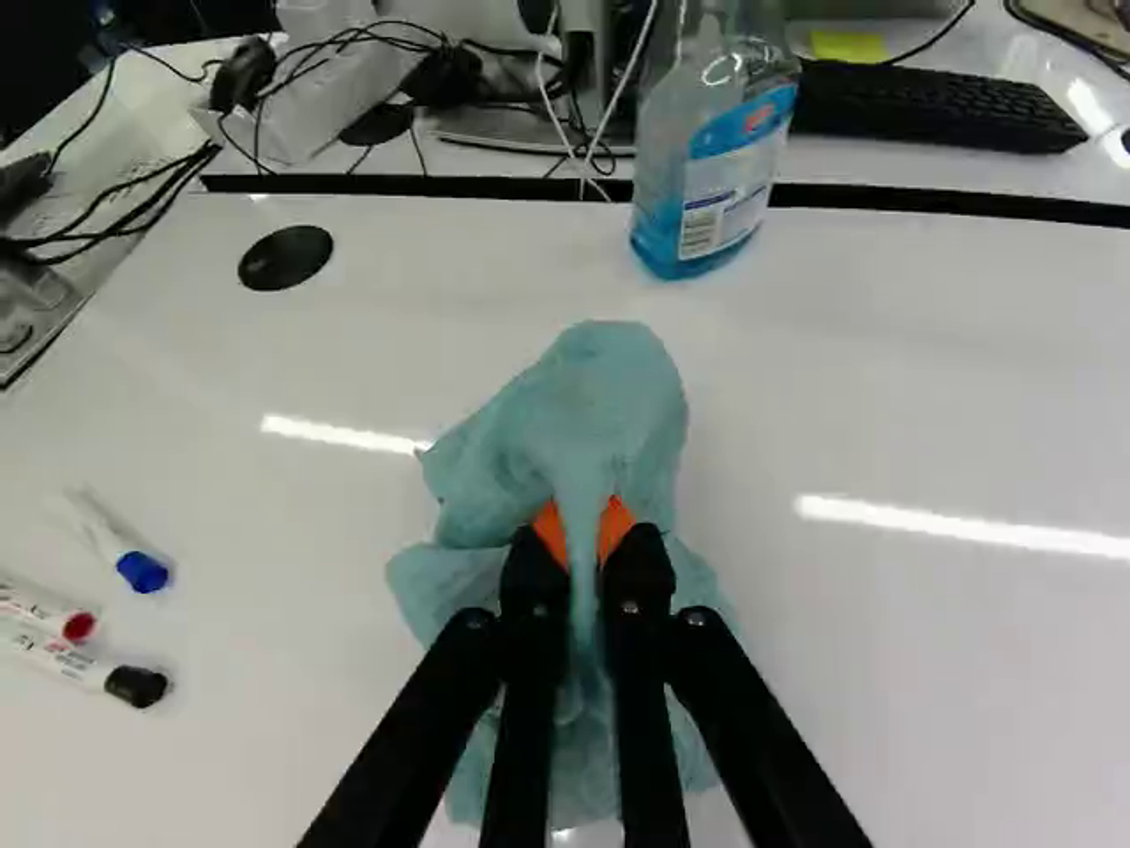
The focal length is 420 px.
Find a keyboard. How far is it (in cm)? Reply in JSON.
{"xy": [869, 101], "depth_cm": 38.9}
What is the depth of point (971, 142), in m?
0.383
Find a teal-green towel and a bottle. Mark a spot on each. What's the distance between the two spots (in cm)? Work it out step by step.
Teal-green towel: at (587, 428), depth ≈ 14.6 cm
Bottle: at (724, 69), depth ≈ 23.5 cm
Gap across the image ≈ 22.0 cm
Depth gap = 23.5 − 14.6 = 8.9 cm
Total distance = √(gap across the image² + depth gap²) = √(22.0² + 8.9²) = 23.7 cm
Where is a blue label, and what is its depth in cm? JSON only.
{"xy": [754, 119], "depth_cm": 25.2}
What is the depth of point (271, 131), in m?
0.424
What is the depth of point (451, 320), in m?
0.340
